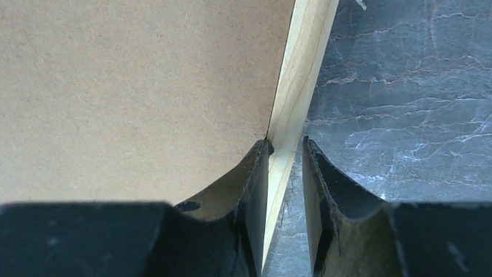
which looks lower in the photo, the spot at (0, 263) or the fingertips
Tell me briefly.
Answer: In the photo, the spot at (0, 263) appears lower than the fingertips.
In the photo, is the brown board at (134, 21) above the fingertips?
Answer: Yes.
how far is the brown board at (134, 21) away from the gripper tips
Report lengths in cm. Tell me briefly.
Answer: From the end effector fingertips to the brown board at (134, 21) it is 8.5 centimetres.
